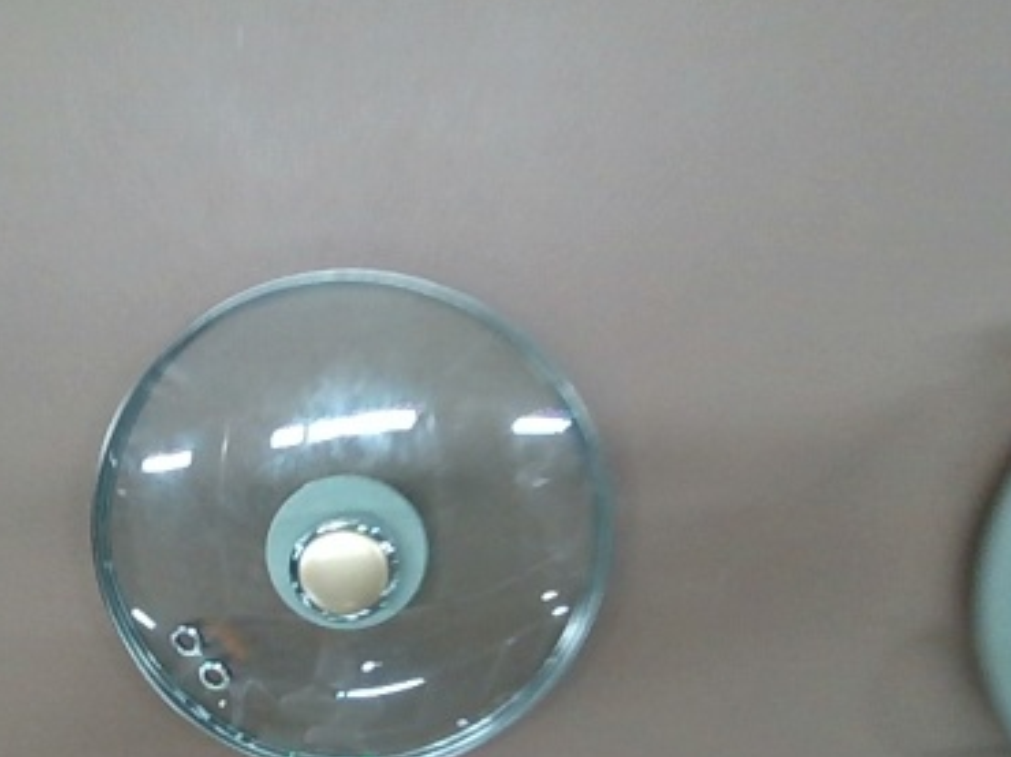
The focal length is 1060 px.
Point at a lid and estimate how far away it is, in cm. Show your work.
Pixel: (353, 490)
Endpoints: (172, 705), (531, 345)
Apparent size = √((531 - 172)² + (705 - 345)²) = 508 px
Actual size ≈ 24.0 cm
Distance = focal length · actual size / apparent size = 1060 · 24.0 / 508 = 50.1 cm
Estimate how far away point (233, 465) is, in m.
0.487
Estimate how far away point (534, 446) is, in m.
0.487
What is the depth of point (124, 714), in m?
0.511
